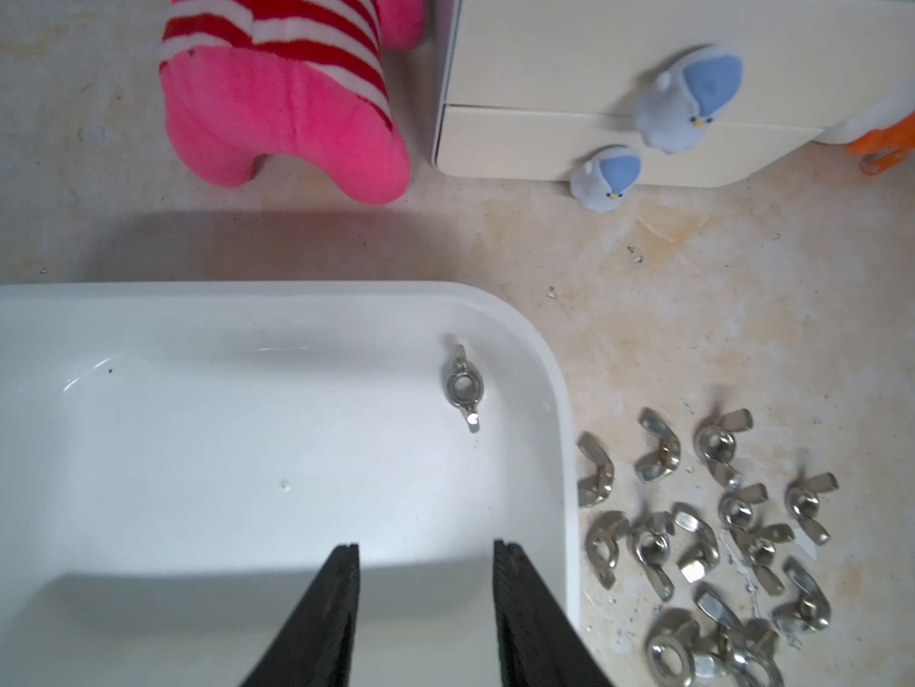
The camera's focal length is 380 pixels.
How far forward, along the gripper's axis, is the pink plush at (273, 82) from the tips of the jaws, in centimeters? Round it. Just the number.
10
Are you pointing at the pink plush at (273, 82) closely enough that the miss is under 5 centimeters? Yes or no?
no
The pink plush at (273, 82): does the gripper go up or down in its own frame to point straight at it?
up
